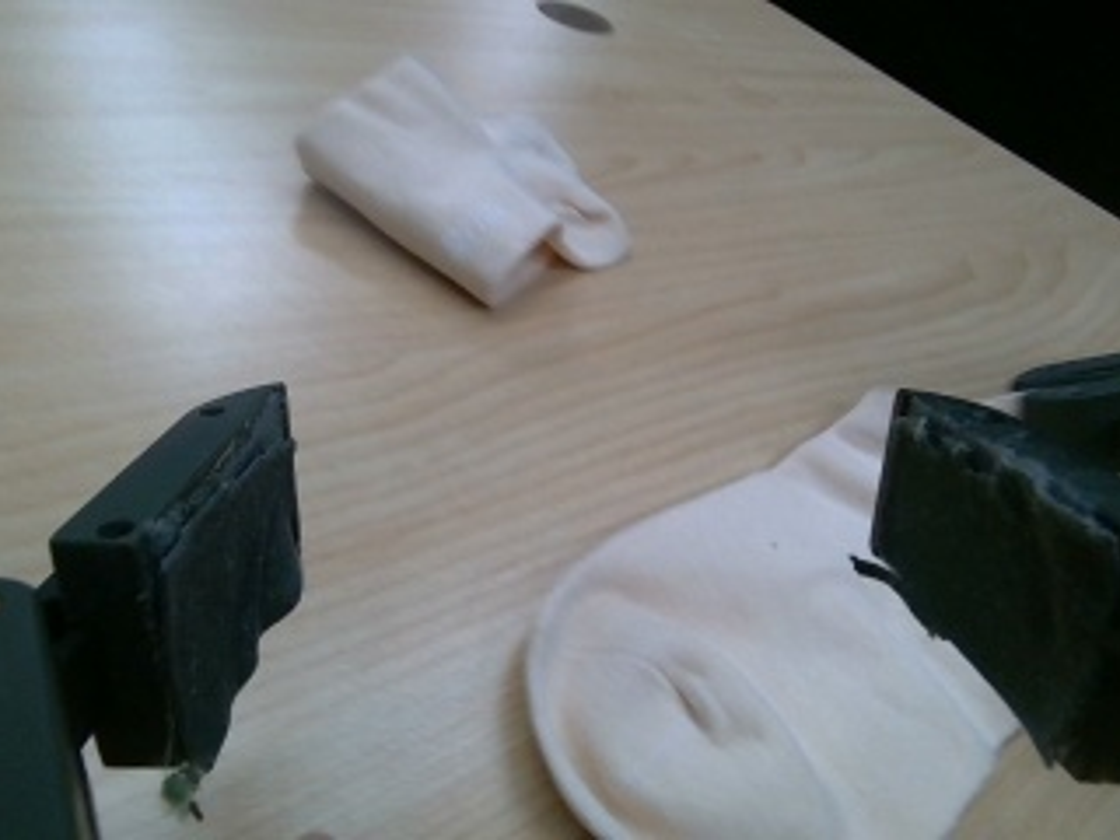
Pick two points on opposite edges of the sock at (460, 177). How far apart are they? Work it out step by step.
Physical size ≈ 8.9 cm
Edges: (352, 96), (582, 268)
Size in pixels = √((582 − 352)² + (268 − 96)²) = 287 px
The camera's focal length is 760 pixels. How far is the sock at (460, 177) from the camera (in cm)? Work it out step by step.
Distance = focal length × physical size ÷ size in pixels = 760 × 8.9 ÷ 287 = 23.6 cm
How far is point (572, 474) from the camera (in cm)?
18.7
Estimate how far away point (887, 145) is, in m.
0.437
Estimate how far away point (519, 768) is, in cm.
13.2
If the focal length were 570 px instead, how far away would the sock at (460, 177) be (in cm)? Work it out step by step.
Distance = focal length × physical size ÷ size in pixels = 570 × 8.9 ÷ 287 = 17.7 cm
